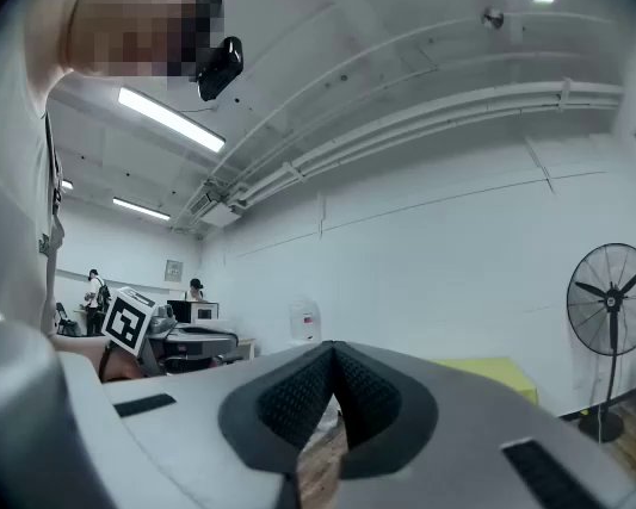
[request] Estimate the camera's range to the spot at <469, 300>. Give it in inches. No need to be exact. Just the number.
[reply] 47
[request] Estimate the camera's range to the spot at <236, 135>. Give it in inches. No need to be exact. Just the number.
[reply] 96
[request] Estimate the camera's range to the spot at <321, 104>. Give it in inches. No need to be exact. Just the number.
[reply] 82
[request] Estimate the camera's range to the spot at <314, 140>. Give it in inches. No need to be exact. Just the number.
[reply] 107
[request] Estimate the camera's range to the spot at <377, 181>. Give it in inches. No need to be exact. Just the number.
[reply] 80
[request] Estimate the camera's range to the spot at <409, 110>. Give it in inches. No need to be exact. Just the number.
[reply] 48
